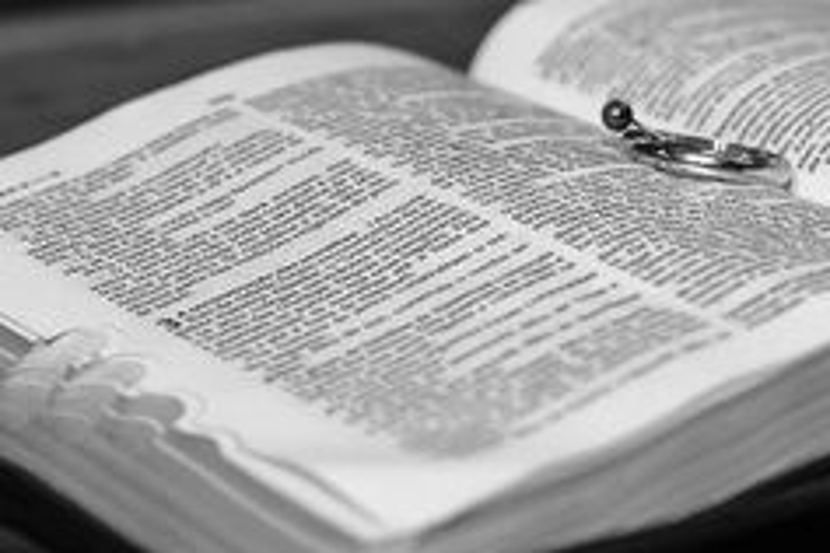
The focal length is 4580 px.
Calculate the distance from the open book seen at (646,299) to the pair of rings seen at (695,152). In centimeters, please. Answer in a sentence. The actual distance between the open book seen at (646,299) and the pair of rings seen at (695,152) is close to 6.2 centimeters.
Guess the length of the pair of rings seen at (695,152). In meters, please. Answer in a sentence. The overall length of the pair of rings seen at (695,152) works out to 0.028 meters.
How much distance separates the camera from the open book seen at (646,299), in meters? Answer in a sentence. Measured from the camera, the open book seen at (646,299) is 0.581 meters away.
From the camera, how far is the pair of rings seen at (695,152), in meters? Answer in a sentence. Relative to the camera, the pair of rings seen at (695,152) sits at a depth of 0.639 meters.
